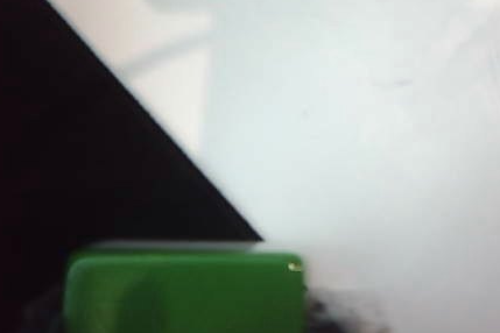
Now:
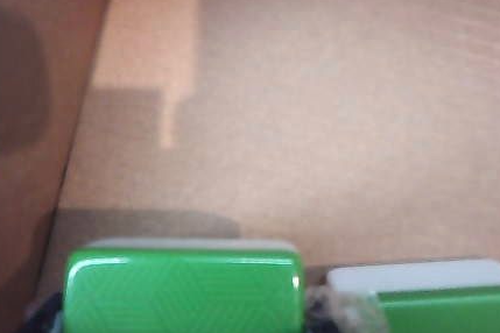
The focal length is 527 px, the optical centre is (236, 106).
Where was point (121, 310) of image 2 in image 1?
moved
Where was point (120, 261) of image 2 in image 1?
moved
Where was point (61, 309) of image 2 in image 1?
on the gripper
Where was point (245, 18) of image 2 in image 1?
out of view
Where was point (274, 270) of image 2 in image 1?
moved
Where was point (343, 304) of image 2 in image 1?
moved
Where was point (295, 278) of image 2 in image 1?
moved
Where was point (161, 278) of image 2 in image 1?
moved
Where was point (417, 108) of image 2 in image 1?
out of view
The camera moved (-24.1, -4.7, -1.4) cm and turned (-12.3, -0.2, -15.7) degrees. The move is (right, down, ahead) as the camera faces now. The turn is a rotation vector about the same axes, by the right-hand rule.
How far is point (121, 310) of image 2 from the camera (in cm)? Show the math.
Same point in image 1: it moved, so can't triangulate
Depth by eye ≈ 8.9 cm
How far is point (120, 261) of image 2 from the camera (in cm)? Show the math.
Same point in image 1: it moved, so can't triangulate
Depth by eye ≈ 8.9 cm
